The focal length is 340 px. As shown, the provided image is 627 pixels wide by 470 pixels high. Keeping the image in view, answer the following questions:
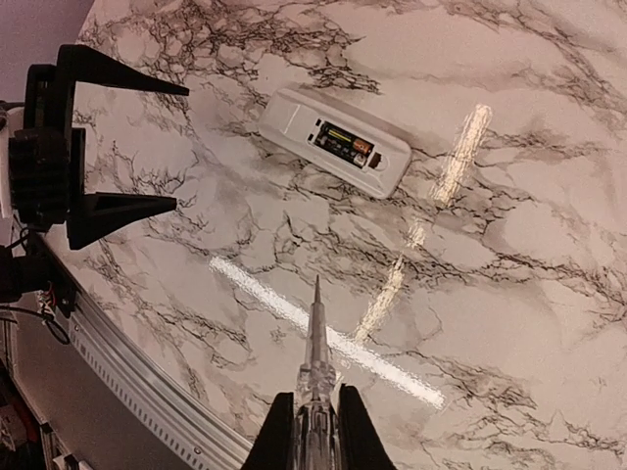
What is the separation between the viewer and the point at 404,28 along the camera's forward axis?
9.81 inches

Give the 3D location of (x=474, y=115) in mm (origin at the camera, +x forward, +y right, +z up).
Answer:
(235, 134, 93)

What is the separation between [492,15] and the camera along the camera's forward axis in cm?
21.9

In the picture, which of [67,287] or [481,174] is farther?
[67,287]

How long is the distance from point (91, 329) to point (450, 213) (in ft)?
1.658

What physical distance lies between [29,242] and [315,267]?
22.04 inches

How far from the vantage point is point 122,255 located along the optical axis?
389mm

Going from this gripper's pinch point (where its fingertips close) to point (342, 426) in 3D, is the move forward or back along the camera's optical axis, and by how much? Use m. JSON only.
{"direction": "back", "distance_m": 0.022}

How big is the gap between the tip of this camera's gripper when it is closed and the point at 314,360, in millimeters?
13

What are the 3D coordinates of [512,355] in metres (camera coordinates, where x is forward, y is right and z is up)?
(0.232, 0.172, -0.102)

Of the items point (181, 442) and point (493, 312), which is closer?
point (493, 312)

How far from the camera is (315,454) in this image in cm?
7.1

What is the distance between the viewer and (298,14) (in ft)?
0.932

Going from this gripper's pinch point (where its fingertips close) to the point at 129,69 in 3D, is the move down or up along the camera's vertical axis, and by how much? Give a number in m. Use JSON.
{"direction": "up", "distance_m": 0.147}

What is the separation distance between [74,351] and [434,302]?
560 mm

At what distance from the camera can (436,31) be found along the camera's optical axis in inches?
9.41

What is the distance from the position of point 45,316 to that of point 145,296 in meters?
0.329

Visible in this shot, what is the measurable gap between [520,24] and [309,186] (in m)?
0.241

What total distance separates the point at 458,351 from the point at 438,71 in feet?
0.759

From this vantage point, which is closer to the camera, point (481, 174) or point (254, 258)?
point (481, 174)

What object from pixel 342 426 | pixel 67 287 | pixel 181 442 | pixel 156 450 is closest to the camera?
pixel 342 426

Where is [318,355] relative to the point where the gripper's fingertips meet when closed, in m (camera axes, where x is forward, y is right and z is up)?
(0.008, 0.002, 0.012)

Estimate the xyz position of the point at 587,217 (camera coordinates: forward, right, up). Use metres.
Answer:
(0.204, 0.224, 0.012)

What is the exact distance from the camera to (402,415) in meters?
0.269

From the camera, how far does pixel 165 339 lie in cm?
36.8

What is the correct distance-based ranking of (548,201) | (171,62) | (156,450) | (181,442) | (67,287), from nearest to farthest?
(548,201) < (171,62) < (181,442) < (156,450) < (67,287)

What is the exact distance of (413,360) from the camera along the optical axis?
264 mm
